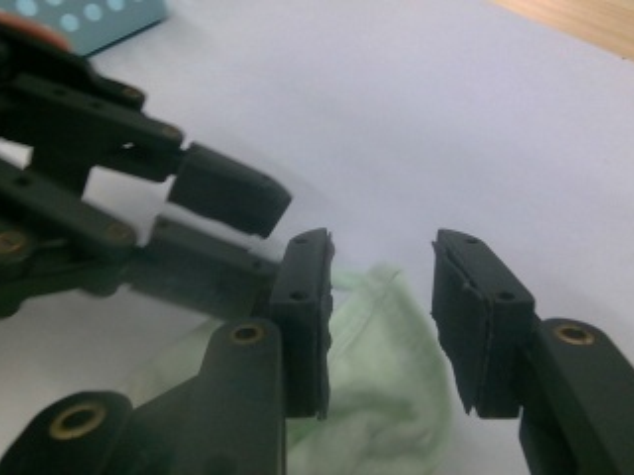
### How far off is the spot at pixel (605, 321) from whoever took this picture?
146 mm

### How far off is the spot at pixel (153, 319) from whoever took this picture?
172 mm

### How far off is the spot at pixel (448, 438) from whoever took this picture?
132 mm

